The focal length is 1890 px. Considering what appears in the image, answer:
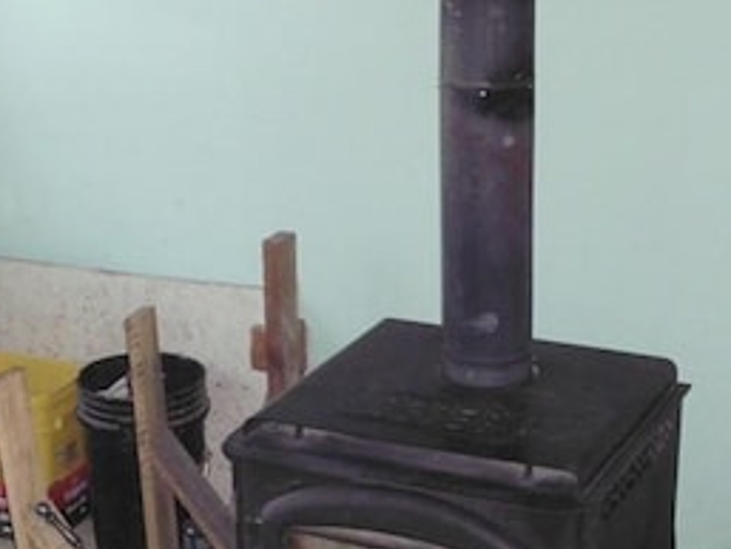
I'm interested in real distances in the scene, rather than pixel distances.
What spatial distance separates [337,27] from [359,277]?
1.81 ft

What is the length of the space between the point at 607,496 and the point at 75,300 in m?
1.86

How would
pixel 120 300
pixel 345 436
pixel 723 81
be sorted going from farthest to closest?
1. pixel 120 300
2. pixel 723 81
3. pixel 345 436

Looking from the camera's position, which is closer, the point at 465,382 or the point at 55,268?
the point at 465,382

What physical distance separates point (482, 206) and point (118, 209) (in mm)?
1460

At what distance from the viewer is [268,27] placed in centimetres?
414

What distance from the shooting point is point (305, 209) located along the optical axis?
4226 mm

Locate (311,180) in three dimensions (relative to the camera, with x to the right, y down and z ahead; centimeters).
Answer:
(-12, -21, 420)

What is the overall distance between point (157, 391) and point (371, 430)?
70 centimetres

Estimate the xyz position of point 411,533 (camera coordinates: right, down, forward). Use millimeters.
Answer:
(74, 421, 3064)

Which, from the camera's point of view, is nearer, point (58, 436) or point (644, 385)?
point (644, 385)

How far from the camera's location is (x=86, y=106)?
14.4ft

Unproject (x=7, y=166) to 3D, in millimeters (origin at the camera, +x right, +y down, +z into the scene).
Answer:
(-860, -259, 4535)

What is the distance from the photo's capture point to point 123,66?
170 inches

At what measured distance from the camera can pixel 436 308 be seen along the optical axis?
164 inches

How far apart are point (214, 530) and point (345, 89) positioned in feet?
3.42

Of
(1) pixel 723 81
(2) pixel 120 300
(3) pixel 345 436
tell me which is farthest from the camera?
(2) pixel 120 300

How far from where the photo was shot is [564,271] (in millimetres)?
4012

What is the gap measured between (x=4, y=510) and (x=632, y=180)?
1650mm

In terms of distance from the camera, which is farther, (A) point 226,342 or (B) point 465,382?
(A) point 226,342

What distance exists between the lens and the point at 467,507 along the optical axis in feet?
9.89

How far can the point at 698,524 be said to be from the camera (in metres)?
4.05

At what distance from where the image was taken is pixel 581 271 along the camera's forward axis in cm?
400
